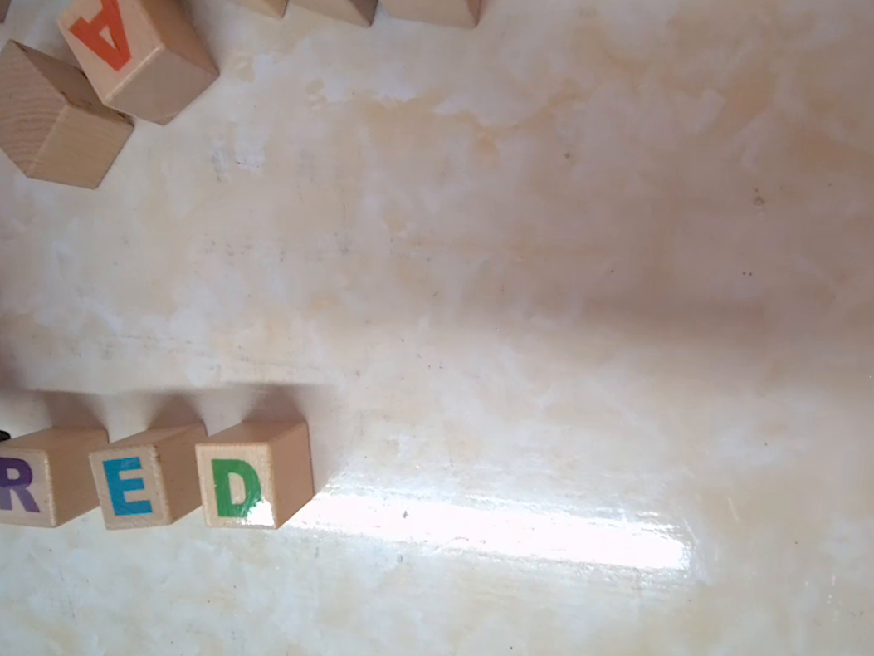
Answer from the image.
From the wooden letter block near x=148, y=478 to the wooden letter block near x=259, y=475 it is 4.4 cm.
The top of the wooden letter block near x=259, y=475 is 2.9 cm above the tabletop.
